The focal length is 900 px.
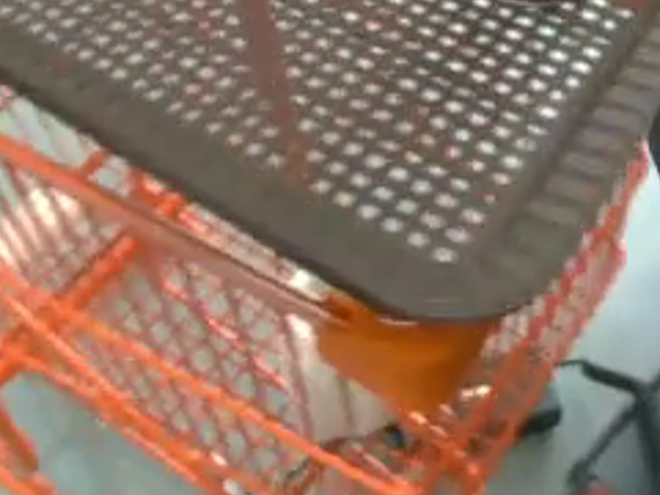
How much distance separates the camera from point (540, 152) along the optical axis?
36.7 cm

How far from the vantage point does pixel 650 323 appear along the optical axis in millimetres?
1149

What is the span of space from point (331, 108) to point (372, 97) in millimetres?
18

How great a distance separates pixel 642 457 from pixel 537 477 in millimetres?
113

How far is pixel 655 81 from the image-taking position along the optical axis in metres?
0.29

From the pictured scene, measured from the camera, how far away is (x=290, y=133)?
36.8cm

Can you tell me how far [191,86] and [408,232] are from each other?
117 mm

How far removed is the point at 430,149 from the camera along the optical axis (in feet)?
1.20

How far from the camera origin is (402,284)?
246 mm

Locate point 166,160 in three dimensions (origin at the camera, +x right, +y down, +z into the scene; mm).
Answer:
(-52, -27, 279)

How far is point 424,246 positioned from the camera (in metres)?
0.34

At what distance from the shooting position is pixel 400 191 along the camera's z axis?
354mm

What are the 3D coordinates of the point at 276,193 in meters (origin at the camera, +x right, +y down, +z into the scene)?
(-0.017, -0.016, 0.271)

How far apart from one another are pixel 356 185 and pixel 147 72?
0.357ft

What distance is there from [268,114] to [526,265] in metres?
0.16

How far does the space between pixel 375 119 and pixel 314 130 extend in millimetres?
26

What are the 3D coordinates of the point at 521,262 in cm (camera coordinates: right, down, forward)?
(5.0, 0.3, 24.9)

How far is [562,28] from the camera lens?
1.338 ft
